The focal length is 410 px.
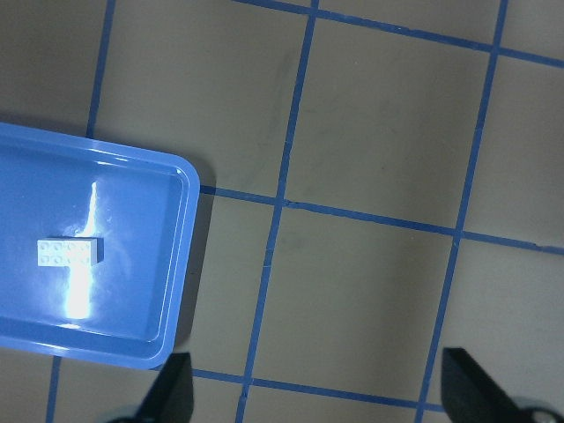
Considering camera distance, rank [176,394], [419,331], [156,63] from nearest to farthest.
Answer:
[176,394]
[156,63]
[419,331]

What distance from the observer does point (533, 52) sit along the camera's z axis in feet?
1.71

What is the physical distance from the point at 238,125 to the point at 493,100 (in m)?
0.33

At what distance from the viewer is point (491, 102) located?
52.4 centimetres

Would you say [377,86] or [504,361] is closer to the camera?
[377,86]

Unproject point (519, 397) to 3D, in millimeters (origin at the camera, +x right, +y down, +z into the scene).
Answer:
(323, 254, 558)

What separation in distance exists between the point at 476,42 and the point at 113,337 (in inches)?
23.45

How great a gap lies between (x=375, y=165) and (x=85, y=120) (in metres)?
0.37

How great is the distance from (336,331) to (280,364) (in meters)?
0.09

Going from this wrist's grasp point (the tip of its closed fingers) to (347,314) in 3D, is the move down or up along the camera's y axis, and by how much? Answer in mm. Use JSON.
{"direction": "down", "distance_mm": 77}

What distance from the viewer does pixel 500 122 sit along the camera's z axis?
1.728 feet

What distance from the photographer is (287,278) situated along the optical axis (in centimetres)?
53.1

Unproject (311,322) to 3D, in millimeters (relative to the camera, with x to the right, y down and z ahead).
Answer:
(36, 145, 537)

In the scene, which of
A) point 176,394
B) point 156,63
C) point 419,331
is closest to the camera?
point 176,394

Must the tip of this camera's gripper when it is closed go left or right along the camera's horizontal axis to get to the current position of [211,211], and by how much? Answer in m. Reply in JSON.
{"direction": "left", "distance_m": 0.103}

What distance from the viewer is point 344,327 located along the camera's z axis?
1.769ft

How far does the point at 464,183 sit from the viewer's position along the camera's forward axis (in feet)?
1.74

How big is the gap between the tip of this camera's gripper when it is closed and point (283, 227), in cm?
36.8

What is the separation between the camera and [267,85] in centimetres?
51.1

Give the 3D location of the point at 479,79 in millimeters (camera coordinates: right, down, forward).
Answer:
(250, -168, 522)

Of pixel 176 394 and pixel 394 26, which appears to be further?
pixel 394 26

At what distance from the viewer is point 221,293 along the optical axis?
0.53 metres

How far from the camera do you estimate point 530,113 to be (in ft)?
1.73

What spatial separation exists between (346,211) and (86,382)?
40.3 cm

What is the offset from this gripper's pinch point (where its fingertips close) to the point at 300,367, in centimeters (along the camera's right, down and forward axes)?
(1.1, 14.9, 38.1)

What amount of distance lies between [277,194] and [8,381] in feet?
1.39

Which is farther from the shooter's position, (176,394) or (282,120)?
(282,120)
